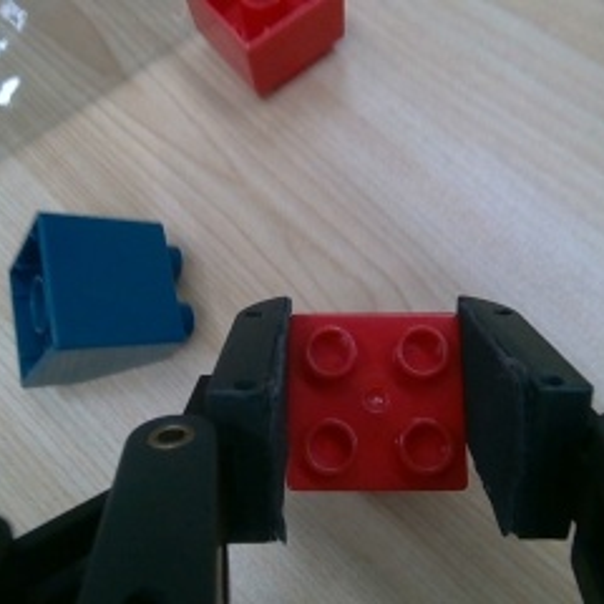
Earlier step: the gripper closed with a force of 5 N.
How far does the camera sit from the blue brick seen at (94,300)? A rough figure will do. 12 centimeters.
What would you say the width of the blue brick seen at (94,300) is? A rough figure will do. 4 centimeters.
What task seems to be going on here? Picking up toy bricks
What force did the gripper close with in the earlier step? The gripper closed with a force of 5 N.
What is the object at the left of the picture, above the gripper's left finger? It is a blue toy building brick.
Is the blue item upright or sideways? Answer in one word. Sideways
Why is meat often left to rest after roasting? Resting helps the meat keep its juices when it is cut.
